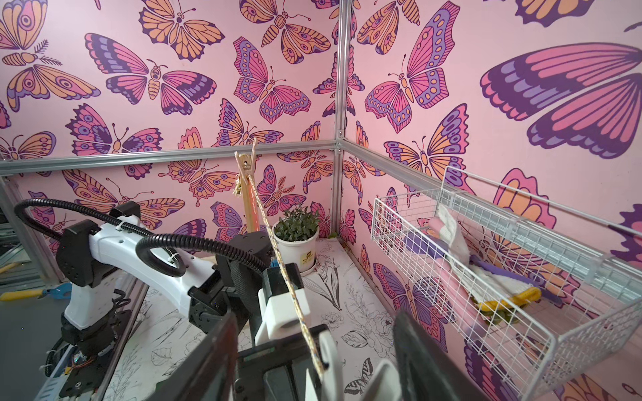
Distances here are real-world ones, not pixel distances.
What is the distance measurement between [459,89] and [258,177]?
66.8 centimetres

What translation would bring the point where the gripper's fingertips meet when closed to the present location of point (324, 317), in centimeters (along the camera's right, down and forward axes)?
(2.6, 27.9, 56.2)

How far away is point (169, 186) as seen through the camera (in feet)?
2.542

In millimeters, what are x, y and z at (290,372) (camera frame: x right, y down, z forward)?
(-22, 146, 201)

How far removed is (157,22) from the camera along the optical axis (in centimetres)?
62.4

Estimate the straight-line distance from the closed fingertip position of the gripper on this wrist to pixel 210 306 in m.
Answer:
0.253

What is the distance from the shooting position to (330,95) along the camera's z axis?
839 mm

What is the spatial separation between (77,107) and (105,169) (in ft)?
0.557

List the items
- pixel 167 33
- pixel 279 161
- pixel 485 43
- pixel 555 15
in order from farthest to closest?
pixel 279 161 > pixel 167 33 > pixel 485 43 > pixel 555 15

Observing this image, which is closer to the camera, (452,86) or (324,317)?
(452,86)

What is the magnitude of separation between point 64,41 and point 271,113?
0.545 metres

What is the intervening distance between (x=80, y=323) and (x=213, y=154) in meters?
0.503

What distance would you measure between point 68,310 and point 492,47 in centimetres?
92.8

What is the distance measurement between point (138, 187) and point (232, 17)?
1.913 feet

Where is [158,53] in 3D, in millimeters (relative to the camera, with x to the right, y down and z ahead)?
(-449, -381, 647)

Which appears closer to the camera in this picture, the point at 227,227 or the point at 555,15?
the point at 555,15

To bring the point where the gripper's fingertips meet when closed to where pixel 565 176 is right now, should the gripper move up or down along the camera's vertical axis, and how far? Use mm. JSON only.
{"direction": "up", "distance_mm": 75}

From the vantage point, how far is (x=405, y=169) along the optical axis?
0.561 metres

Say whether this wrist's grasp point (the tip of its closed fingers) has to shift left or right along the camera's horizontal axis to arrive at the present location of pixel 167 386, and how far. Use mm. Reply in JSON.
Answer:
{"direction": "left", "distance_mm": 41}

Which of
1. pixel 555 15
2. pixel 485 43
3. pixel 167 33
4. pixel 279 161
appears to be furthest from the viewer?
pixel 279 161

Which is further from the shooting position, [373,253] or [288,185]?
[288,185]

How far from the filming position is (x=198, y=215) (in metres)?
0.840

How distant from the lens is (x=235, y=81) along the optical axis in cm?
73.0

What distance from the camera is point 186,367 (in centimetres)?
6.7

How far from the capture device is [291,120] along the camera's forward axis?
827 millimetres

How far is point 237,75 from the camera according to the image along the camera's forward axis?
725 millimetres

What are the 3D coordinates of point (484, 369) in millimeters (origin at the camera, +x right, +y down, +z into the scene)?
(330, 314, 440)
